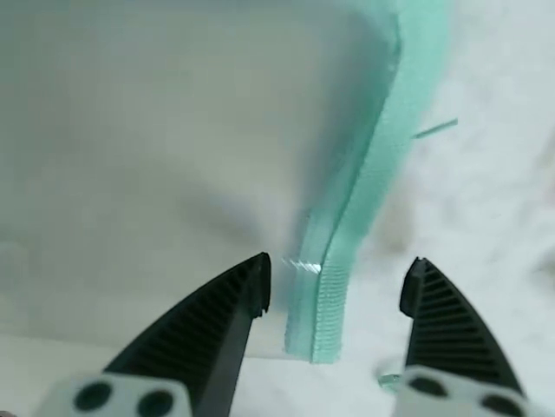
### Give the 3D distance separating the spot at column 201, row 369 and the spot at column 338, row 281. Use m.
about 0.065 m

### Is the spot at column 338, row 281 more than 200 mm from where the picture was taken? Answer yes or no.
no

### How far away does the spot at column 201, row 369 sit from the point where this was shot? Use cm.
about 8.4 cm

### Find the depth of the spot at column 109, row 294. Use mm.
about 145 mm

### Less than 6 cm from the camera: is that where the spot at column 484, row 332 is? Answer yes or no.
no

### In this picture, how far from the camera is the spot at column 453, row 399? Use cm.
about 7.2 cm

